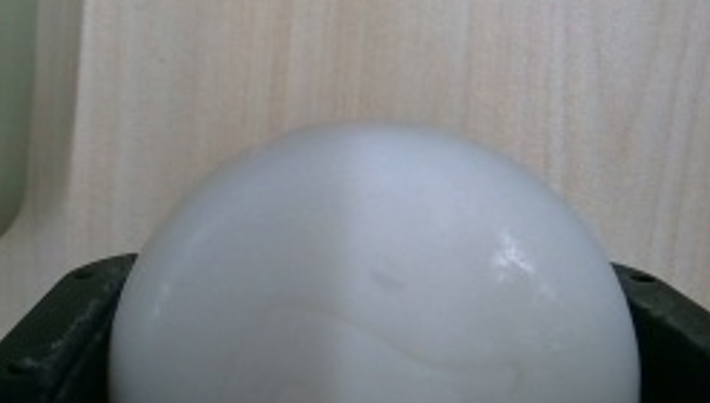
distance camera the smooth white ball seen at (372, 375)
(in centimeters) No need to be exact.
7 cm

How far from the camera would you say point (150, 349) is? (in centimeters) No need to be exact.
7 cm

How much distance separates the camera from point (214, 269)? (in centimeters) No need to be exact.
7 cm

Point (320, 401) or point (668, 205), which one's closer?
point (320, 401)

